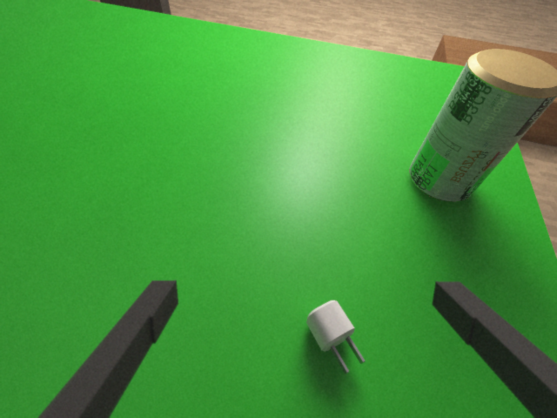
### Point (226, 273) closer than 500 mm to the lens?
yes

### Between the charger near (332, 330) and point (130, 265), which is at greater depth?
Point (130, 265) is farther.

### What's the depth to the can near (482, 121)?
Looks like 226 mm.

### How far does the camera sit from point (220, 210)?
Looks like 277 mm.

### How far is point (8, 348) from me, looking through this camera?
Roughly 198 mm.

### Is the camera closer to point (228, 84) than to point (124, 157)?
no

